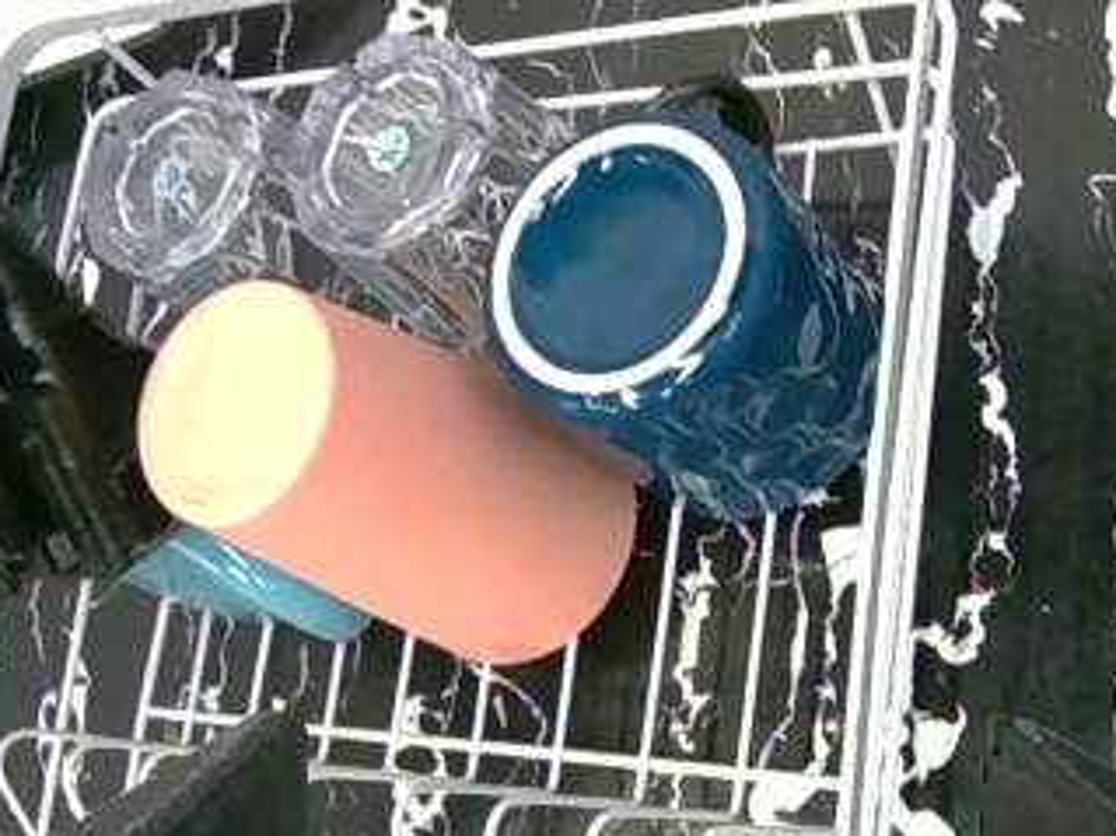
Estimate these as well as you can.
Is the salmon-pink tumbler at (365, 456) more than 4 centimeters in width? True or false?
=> True.
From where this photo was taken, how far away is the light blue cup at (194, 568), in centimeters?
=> It's about 41.7 centimeters away.
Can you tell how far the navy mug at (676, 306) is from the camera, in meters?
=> 0.323 meters from the camera.
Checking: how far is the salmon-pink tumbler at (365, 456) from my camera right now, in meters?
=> It's 0.318 meters away.
